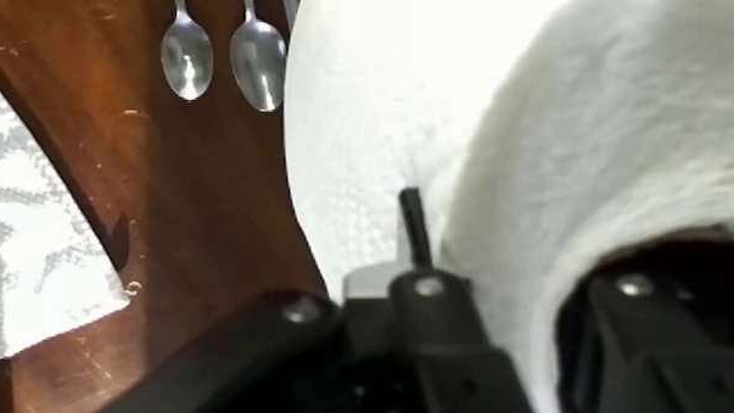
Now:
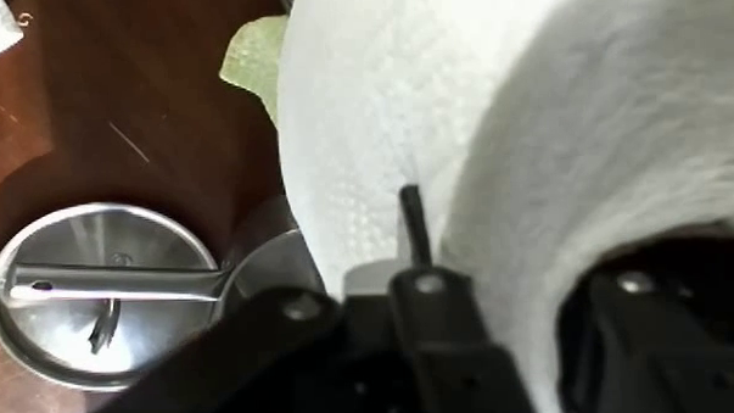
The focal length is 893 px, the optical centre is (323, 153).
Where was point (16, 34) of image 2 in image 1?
[122, 302]
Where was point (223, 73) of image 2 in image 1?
hidden
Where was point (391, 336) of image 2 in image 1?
on the gripper
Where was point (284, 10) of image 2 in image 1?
hidden
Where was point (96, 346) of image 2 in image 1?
out of view
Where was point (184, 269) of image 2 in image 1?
out of view
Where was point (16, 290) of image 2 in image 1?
out of view
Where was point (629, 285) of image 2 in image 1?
on the gripper
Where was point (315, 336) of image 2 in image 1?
on the gripper
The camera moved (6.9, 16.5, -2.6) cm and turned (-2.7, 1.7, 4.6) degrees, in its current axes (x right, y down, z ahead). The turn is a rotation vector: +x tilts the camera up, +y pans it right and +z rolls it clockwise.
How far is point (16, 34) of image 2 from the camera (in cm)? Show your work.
In image 1: (122, 302)
Lens distortion: small
Without the rotation = (122, 302) rotated by (2.7, -1.7, -4.6) degrees = (106, 277)
Disparity in y = 277 − 34 = 243 px
Pixels from centre = 277 − 153 = 124 px
Depth = (focal length × move down − pixels from centre × move ahead) ÷ disparity = (893 × 16.5 − 124 × (-2.6)) ÷ 243 = (14734.5 − (-322.4)) ÷ 243 = 15056.9 ÷ 243 = 62.0 cm
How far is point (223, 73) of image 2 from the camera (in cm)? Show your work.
In image 1: hidden, so can't triangulate
Estimated depth ≈ 66.2 cm
